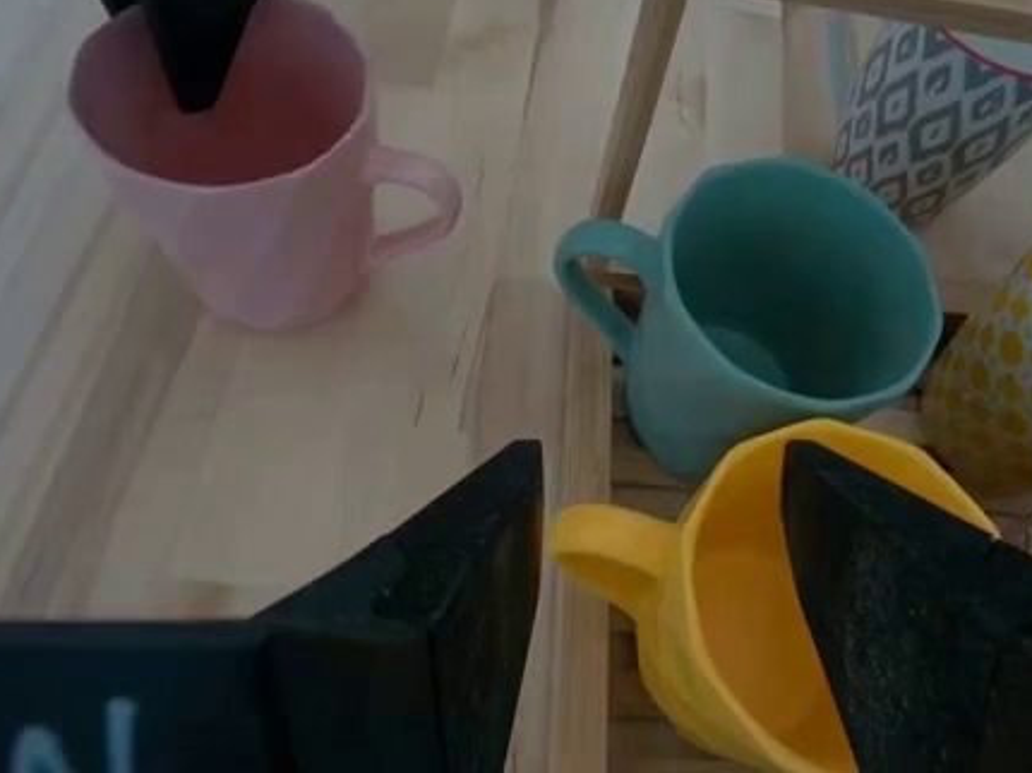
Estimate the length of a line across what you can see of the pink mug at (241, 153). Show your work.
Real size ≈ 8.4 cm
Edge pixels: (143, 223), (365, 67)
Size in the image = √((365 − 143)² + (223 − 67)²) = 271 px
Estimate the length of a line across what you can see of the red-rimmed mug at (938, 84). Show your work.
Real size ≈ 7.7 cm
Edge pixels: (883, 28), (1008, 154)
Size in the image = √((1008 − 883)² + (154 − 28)²) = 177 px
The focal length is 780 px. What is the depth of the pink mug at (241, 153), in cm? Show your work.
Depth = focal length × real size / size in the image = 780 × 8.4 / 271 = 24.2 cm
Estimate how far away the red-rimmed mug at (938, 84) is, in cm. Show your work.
Depth = focal length × real size / size in the image = 780 × 7.7 / 177 = 33.9 cm
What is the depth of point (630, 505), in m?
0.291
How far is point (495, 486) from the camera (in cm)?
8.8
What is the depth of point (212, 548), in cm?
26.3
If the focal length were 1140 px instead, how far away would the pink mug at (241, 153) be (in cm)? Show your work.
Depth = focal length × real size / size in the image = 1140 × 8.4 / 271 = 35.3 cm
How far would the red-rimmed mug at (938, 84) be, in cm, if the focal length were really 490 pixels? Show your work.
Depth = focal length × real size / size in the image = 490 × 7.7 / 177 = 21.3 cm
